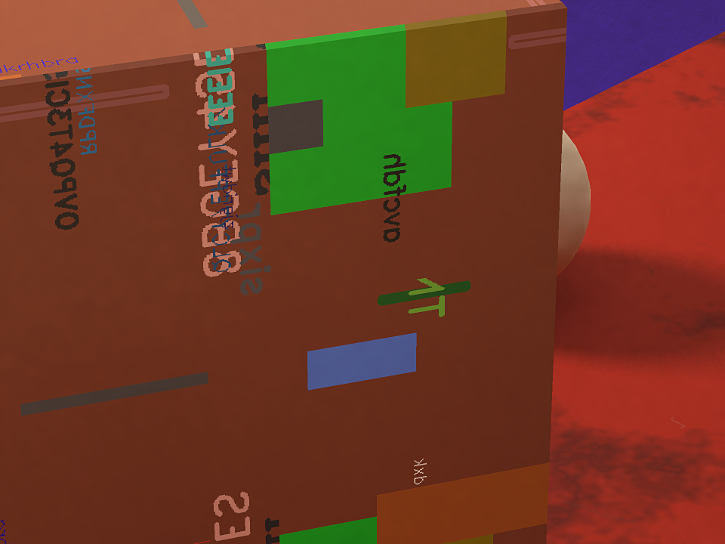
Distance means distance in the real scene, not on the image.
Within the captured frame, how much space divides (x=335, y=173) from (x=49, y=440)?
0.069 m

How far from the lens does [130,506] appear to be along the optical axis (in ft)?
1.472

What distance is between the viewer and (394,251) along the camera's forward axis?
43.9cm

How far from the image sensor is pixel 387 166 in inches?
16.95

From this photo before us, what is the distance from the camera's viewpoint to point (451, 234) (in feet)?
1.448

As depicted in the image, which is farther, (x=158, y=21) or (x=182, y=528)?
(x=182, y=528)

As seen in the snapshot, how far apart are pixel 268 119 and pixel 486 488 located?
9.3cm

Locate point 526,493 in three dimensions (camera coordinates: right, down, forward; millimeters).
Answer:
(31, 42, 475)

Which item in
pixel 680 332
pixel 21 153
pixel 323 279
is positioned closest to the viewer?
pixel 21 153

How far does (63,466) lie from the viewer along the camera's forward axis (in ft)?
1.444

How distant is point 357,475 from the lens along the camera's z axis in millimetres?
461

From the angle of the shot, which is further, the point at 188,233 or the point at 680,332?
the point at 680,332

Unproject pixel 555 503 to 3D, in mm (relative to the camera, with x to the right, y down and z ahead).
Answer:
(48, 58, 629)

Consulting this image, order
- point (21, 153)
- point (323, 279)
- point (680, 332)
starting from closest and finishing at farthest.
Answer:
point (21, 153)
point (323, 279)
point (680, 332)

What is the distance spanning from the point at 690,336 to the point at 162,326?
294 mm

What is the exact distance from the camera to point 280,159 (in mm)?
423

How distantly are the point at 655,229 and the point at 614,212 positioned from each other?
1.5 centimetres

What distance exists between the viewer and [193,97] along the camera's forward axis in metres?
0.412

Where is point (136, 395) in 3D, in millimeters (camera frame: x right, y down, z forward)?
(-40, 22, 438)

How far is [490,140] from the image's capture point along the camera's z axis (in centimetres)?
43.4

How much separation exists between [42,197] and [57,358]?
1.24 inches

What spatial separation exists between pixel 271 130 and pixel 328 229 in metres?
0.023
